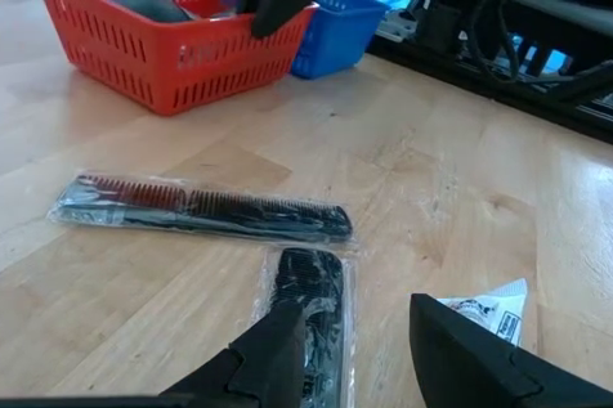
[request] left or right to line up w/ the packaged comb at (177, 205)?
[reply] Left.
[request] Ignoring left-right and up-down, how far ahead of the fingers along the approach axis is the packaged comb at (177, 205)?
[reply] Approximately 8.5 centimetres.
